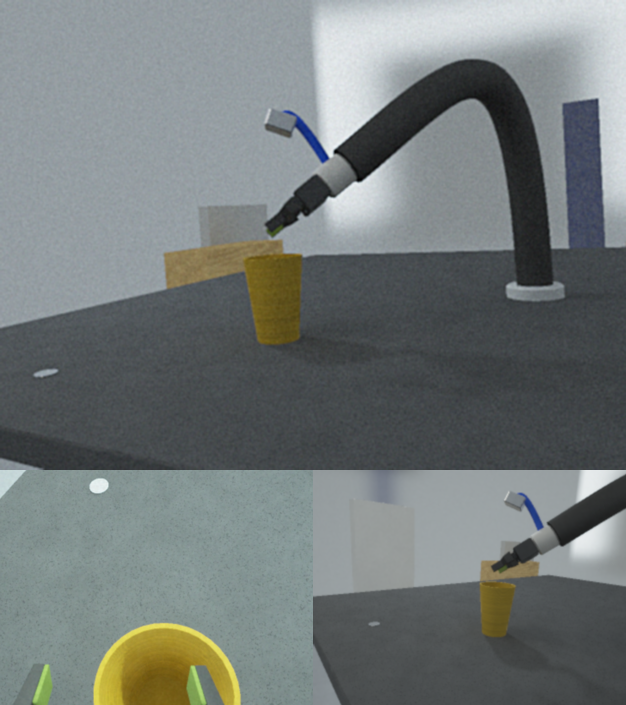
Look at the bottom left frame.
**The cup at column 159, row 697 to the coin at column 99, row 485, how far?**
275 mm

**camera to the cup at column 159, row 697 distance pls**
254 mm

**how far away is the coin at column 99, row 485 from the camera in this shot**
376 mm

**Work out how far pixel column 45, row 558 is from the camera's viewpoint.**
330 mm

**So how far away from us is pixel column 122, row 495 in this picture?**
370 mm

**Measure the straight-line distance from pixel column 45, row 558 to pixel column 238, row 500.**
241 mm

